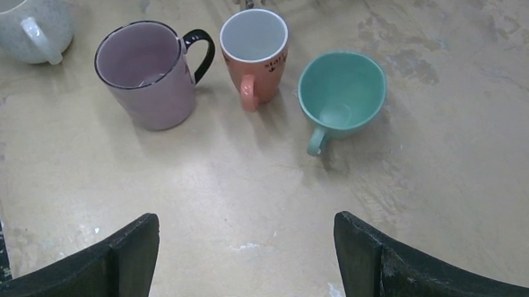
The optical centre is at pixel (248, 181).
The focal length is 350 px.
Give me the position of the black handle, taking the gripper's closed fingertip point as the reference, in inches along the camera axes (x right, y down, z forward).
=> (-2.0, -6.6, 8.5)
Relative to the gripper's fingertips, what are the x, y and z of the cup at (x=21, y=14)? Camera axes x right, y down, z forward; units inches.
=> (-10.1, -8.1, 9.7)
